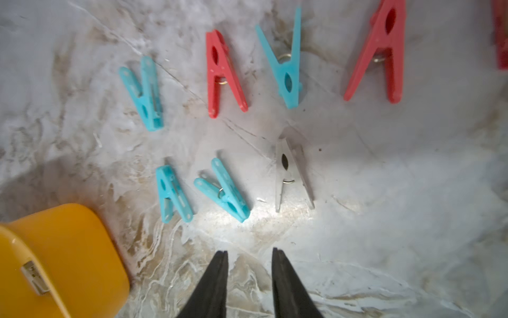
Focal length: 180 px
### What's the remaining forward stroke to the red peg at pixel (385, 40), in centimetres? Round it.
around 5 centimetres

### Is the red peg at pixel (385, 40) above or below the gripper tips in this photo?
above

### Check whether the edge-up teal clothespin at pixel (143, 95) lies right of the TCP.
nope

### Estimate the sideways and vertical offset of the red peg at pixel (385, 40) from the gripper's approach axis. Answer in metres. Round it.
0.07 metres to the right and 0.10 metres up

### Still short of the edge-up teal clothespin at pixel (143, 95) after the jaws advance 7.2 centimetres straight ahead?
yep

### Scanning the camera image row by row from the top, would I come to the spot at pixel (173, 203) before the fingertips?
yep

